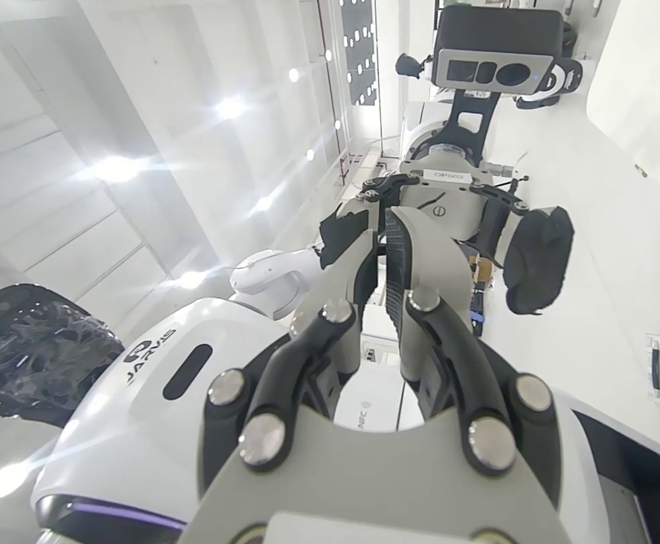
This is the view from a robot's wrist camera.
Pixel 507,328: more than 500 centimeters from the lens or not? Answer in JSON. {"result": false}
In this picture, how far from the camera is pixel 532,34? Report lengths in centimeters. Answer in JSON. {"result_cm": 12.4}
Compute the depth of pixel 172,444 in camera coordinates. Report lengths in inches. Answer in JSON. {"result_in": 15.2}
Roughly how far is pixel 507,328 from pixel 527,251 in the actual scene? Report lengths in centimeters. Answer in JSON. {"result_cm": 364.4}
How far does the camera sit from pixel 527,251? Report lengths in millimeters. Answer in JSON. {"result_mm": 146}
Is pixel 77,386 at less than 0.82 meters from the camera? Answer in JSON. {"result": true}
